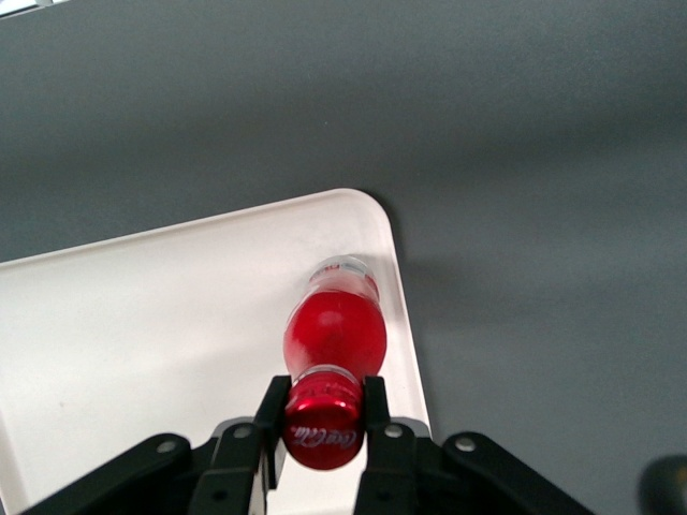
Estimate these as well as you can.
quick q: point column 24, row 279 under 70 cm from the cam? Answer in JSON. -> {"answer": true}
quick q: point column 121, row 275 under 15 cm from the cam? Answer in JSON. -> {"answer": false}
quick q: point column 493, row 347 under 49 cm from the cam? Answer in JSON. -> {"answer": true}
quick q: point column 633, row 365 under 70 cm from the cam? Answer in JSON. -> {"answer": true}
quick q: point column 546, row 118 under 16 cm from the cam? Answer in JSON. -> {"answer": false}
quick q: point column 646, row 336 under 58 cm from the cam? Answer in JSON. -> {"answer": true}
